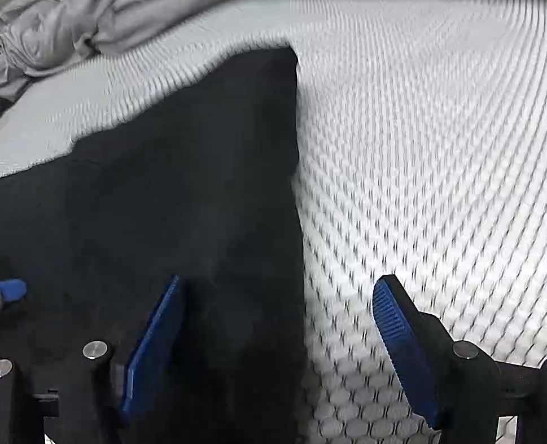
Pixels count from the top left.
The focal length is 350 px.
Can you tell how far point 322,222 is from the camera?
=> 21.0 centimeters
Depth of point 539,324 from the viewer?
=> 13.1 centimeters
Estimate how far from the lens point 341,314 is.
=> 17.4 centimeters
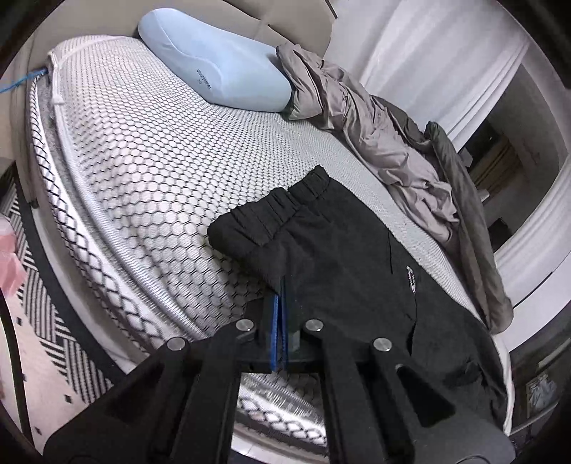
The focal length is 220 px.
Can you tell how far point 203,356 is from the camera?
=> 6.4 centimeters
Depth of point 352,358 from the viewer?
=> 6.0 centimeters
Estimate how far from the lens point 448,223 is.
=> 68.6 centimeters
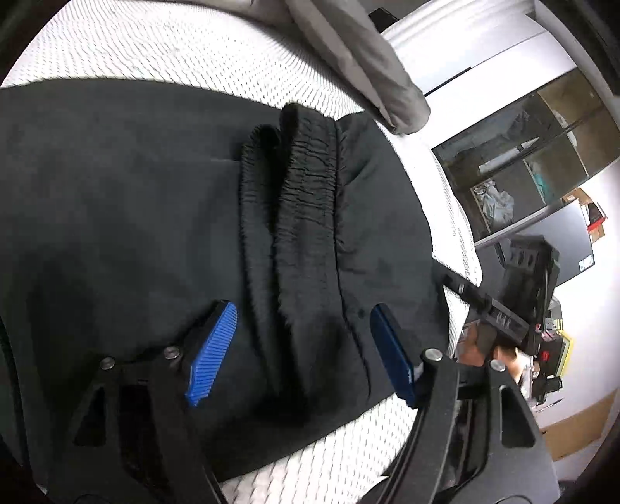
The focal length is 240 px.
Can you tell how far point 143,287 is from the camera?
=> 10.4 centimeters
Depth of point 303,255 from the viewer?
=> 15.1 centimeters
Estimate how far from the lens point 396,366 is.
=> 8.5 centimeters
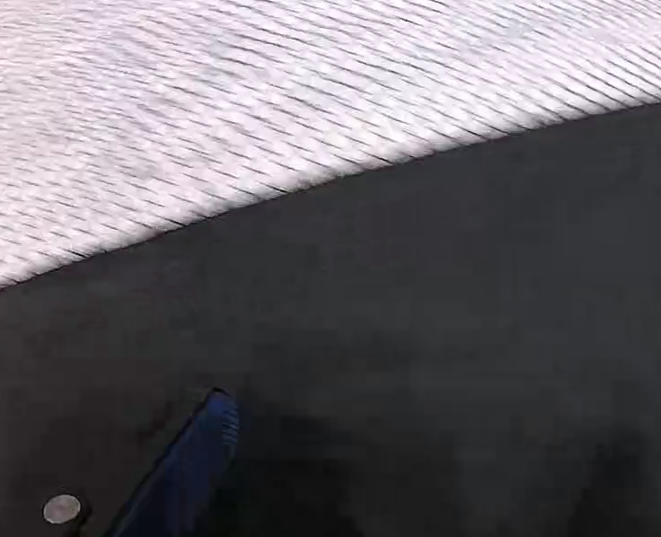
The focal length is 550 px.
Can you tell how far point 119,496 is from the camera?
=> 8.3 centimeters
Depth of point 119,406 from the viewer?
=> 14.4 centimeters
Estimate how far from the lens point 114,362 is.
=> 15.1 centimeters
